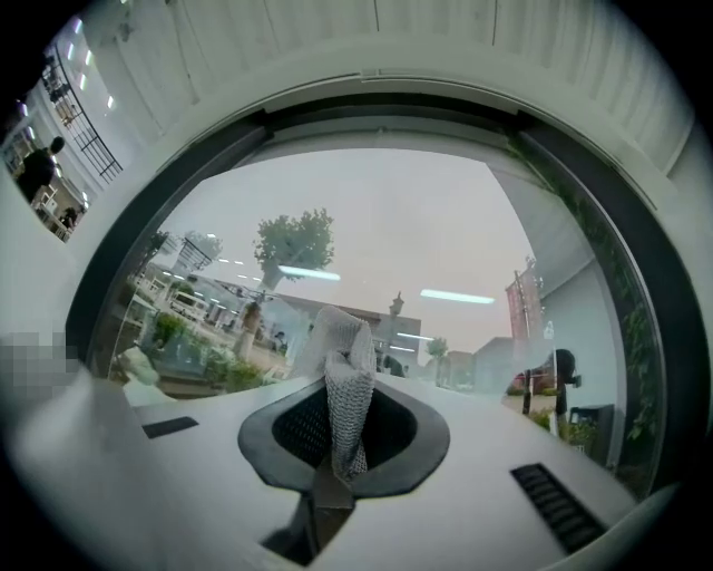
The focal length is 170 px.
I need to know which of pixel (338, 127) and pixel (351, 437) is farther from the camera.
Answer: pixel (338, 127)
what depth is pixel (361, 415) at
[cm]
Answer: 8.0
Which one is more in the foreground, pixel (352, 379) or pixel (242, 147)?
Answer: pixel (352, 379)
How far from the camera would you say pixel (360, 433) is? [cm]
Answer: 8.2
